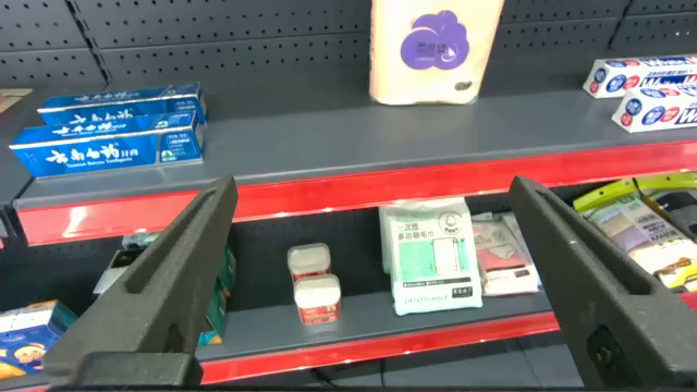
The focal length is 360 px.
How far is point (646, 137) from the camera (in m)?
0.430
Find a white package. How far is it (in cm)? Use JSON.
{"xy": [429, 254], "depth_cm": 71.9}
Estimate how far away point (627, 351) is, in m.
0.075
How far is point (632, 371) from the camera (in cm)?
7.4
